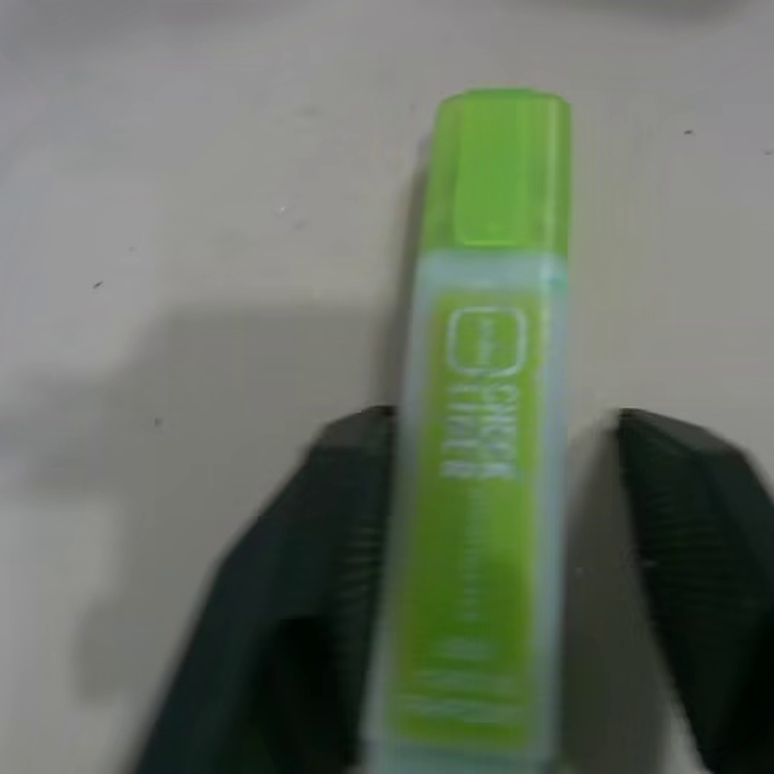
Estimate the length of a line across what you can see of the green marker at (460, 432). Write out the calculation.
Real size: about 2.2 cm
Endpoints: (401, 430), (565, 436)
Size in the image = sqrt((565 - 401)^2 + (436 - 430)^2) = 164 px
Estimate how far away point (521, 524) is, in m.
0.078
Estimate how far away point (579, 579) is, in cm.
9.1
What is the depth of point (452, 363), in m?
0.086
